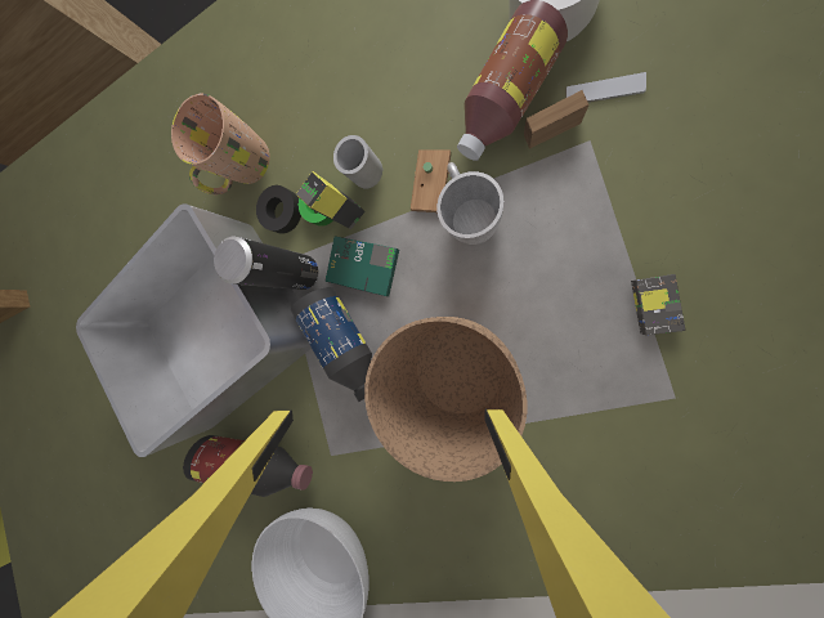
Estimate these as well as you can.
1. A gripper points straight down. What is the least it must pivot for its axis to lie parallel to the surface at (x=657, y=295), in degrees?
90
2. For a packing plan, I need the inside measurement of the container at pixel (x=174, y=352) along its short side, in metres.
0.222
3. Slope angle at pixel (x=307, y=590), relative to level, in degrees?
48
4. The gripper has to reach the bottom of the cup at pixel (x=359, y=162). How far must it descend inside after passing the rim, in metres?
0.049
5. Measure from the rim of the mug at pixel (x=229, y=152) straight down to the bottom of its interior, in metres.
0.084
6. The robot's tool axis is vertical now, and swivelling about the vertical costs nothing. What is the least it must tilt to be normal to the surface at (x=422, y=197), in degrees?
0
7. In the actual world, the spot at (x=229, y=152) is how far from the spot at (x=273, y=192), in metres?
0.070
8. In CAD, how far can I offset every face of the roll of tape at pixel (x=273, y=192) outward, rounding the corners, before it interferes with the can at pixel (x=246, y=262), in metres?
0.043
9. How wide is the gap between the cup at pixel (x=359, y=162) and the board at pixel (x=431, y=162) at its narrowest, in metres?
0.051
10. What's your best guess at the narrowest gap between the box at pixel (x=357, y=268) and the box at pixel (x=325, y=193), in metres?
0.015
